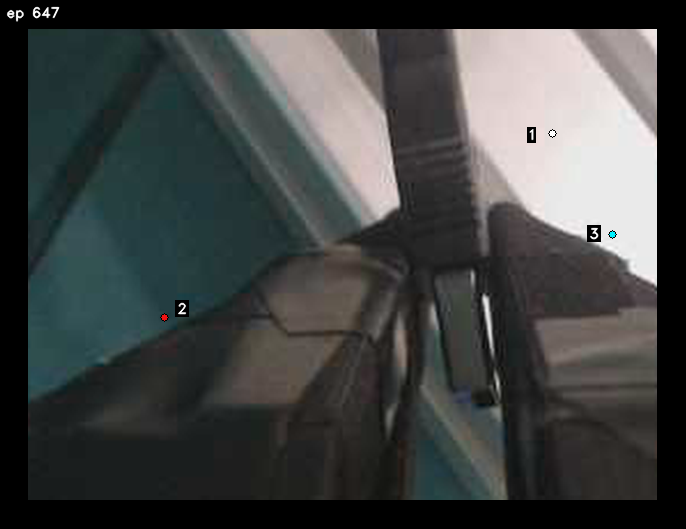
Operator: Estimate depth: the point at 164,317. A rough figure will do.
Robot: Approximately 8 inches
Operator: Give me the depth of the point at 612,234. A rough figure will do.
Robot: Approximately 7 inches
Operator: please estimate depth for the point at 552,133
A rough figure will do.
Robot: Approximately 7 inches
